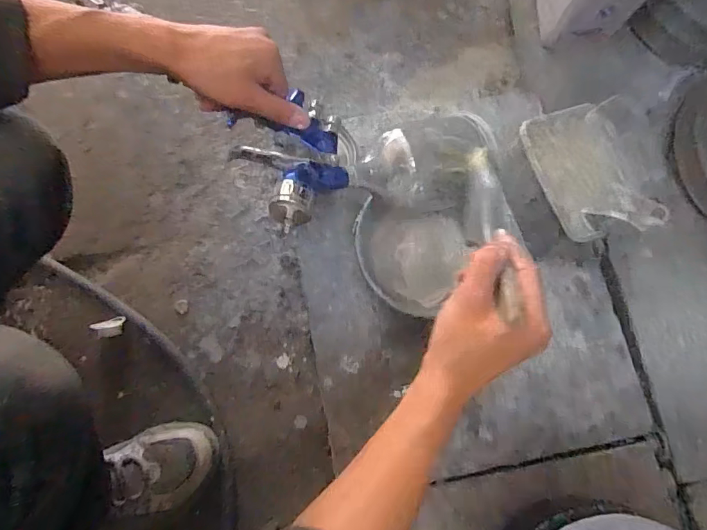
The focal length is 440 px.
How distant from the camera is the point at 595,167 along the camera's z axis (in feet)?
1.660

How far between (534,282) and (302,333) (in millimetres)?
363

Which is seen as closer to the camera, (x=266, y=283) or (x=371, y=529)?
(x=371, y=529)

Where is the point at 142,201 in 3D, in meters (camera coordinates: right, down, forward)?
(-0.323, -0.097, 0.671)

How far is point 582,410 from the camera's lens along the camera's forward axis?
54.7 cm

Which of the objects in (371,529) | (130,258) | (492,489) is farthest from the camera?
(130,258)

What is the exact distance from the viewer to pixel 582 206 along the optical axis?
0.492 meters

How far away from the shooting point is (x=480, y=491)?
52.2 cm

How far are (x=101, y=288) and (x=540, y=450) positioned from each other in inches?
25.04

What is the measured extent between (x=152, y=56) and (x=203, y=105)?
0.068 meters

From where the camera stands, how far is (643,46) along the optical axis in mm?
640

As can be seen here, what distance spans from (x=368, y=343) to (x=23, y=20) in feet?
1.438

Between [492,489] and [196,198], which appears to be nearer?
[492,489]

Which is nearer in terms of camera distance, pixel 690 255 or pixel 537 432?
pixel 537 432

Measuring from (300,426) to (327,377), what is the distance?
0.306 feet

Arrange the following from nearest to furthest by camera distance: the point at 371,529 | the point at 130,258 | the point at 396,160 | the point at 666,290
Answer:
the point at 371,529
the point at 396,160
the point at 666,290
the point at 130,258

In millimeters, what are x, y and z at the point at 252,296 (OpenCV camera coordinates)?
(-147, 45, 637)

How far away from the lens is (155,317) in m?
0.626

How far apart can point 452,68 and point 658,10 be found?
28.5 centimetres

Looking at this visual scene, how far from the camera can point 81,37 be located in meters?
0.317

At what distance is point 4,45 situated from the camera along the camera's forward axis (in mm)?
297

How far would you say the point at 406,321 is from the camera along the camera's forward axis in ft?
1.759

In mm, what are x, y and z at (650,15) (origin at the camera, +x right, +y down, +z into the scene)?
(414, -348, 611)
